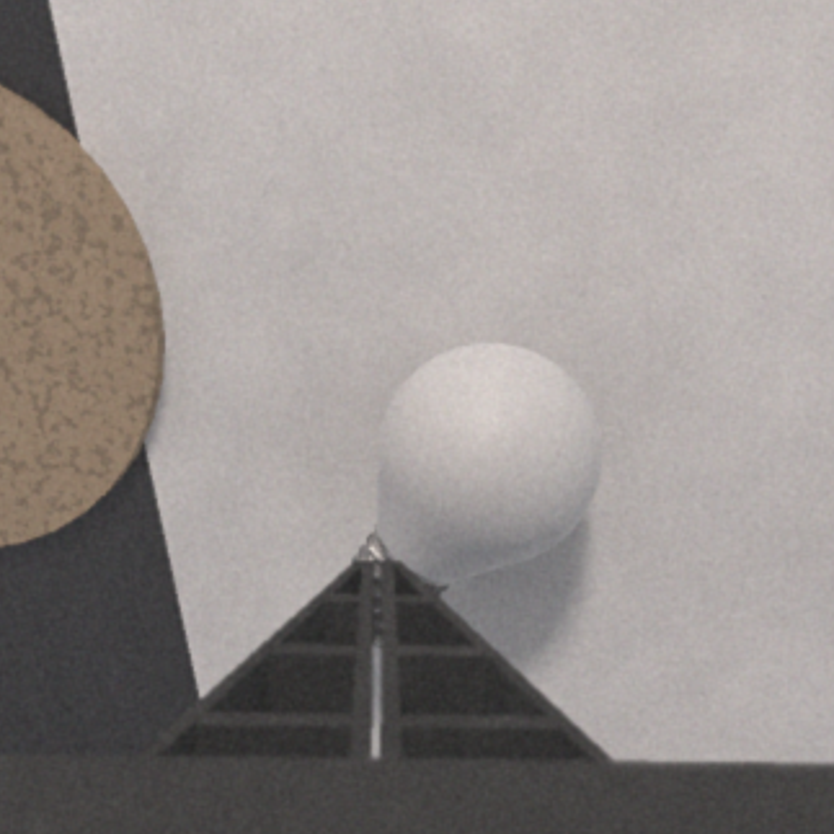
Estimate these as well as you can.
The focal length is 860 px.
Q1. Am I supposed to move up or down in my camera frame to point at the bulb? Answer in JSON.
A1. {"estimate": "up"}

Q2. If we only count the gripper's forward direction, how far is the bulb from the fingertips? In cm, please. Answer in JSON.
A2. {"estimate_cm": 0.6}

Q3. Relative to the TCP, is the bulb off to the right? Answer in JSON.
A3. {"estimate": true}

